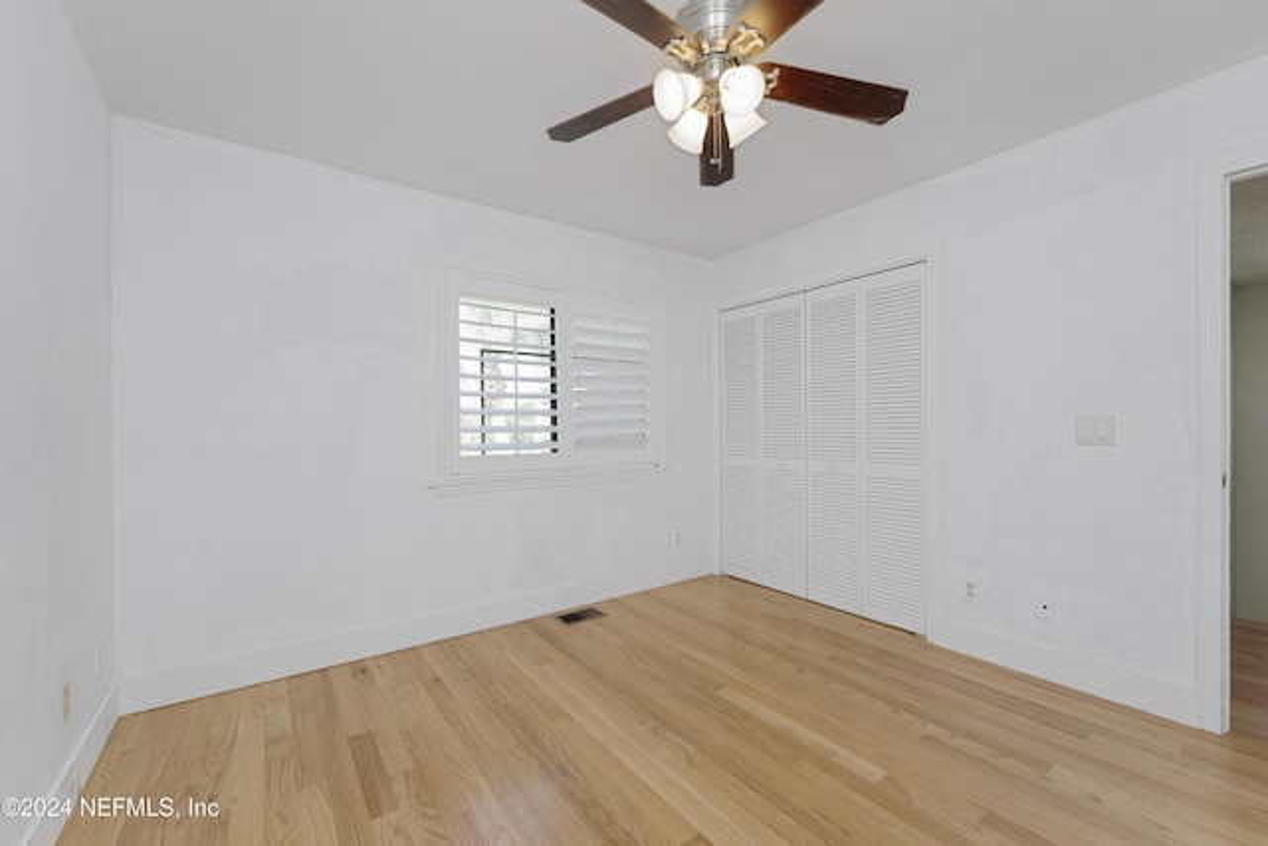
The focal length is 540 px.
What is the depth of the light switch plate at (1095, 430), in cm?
235.5
